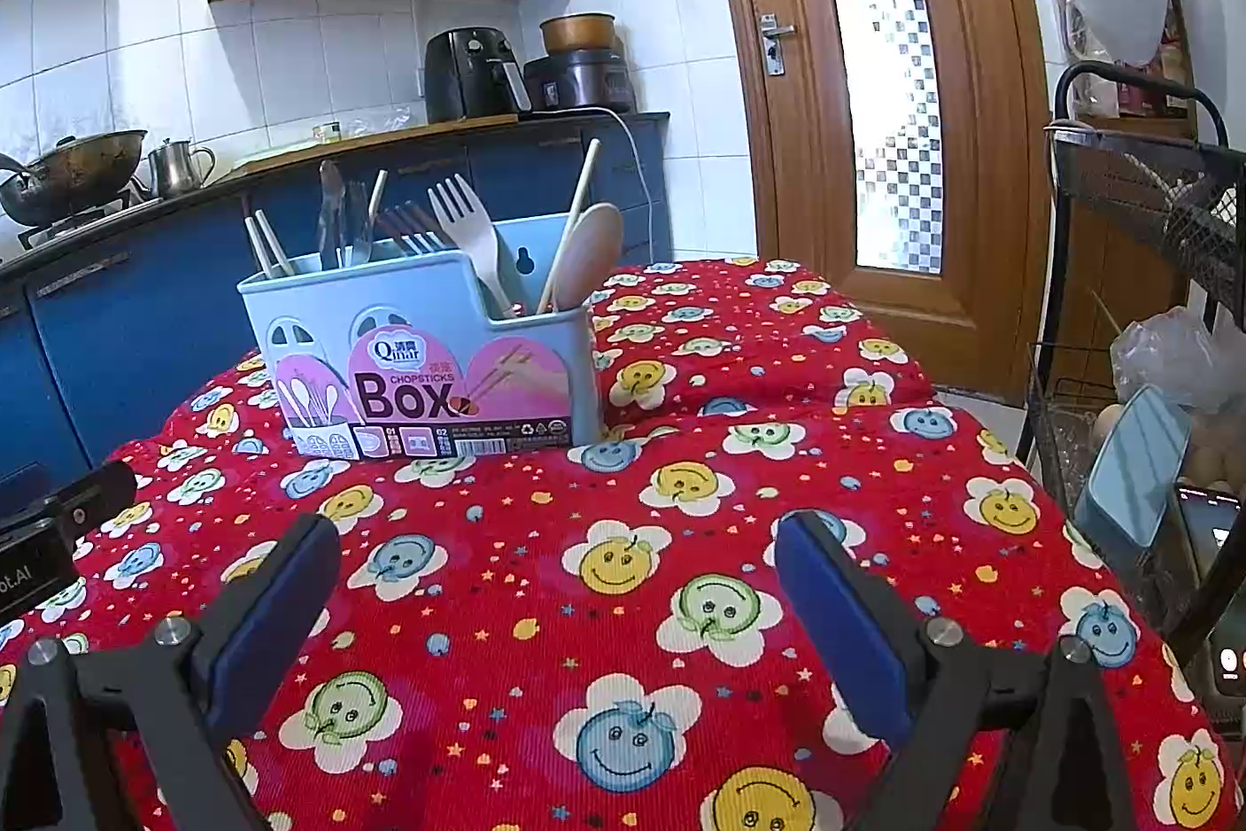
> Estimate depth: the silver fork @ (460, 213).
I'd say 11.4 in.
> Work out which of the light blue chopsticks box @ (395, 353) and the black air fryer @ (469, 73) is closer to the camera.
Closer: the light blue chopsticks box
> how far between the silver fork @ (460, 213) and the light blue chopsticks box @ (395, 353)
3.4 in
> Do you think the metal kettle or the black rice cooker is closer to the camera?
Pretty sure it's the metal kettle.
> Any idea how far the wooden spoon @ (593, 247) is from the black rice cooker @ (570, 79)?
Roughly 55.2 in.
